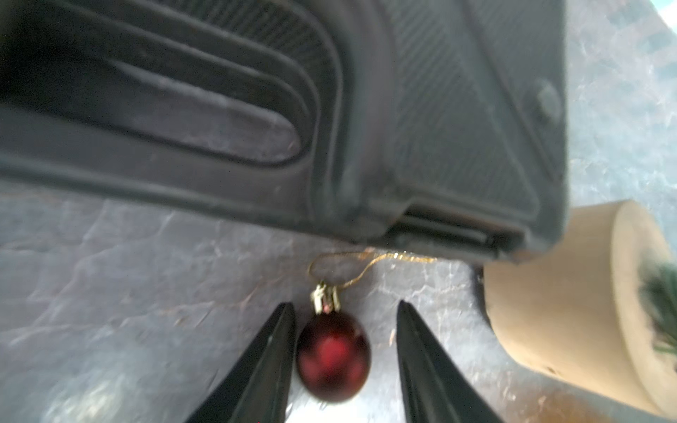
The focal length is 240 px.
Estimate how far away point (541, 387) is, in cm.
13.3
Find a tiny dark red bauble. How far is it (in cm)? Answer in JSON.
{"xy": [332, 347], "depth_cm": 8.1}
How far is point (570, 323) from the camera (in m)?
0.090
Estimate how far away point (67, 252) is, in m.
0.073
